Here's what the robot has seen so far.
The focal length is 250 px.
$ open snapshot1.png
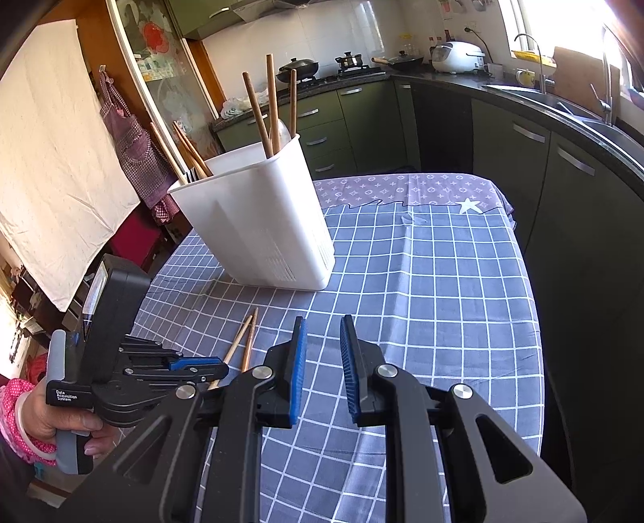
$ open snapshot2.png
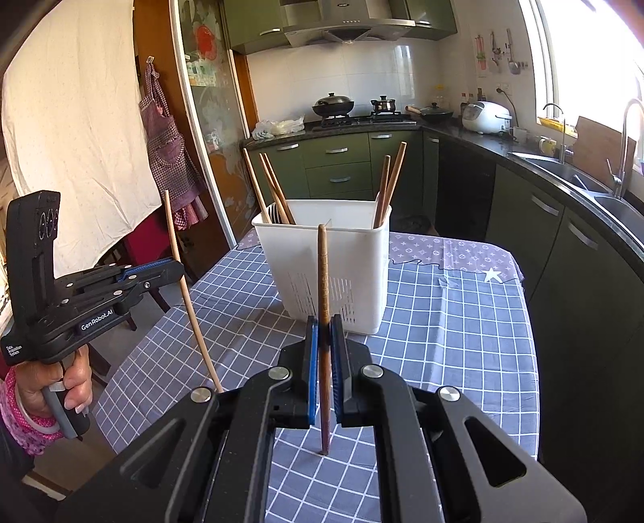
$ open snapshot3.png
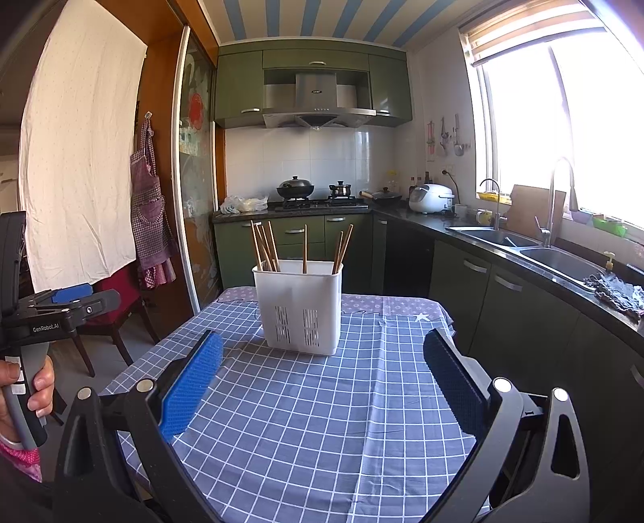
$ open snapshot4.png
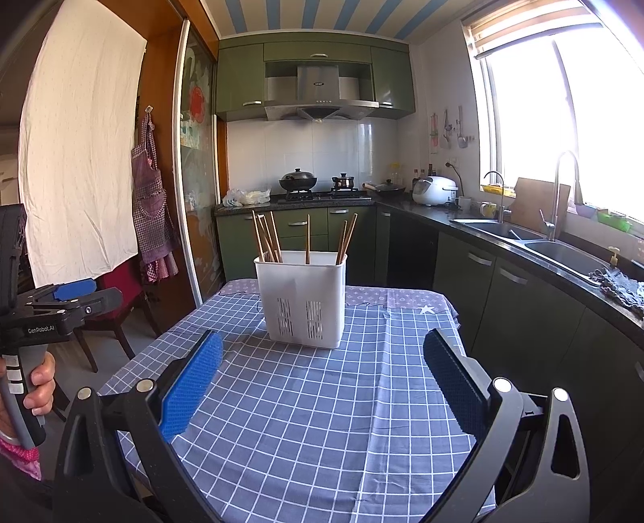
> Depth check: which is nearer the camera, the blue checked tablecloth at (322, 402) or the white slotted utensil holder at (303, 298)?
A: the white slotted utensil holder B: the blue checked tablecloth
B
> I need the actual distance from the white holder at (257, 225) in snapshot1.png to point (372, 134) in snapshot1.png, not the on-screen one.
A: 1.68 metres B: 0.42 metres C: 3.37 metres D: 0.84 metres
A
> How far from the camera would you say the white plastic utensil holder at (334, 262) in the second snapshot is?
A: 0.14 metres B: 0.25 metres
B
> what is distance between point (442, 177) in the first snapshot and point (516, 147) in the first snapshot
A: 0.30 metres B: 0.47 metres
B
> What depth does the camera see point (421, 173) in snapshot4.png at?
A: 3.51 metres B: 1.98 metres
B
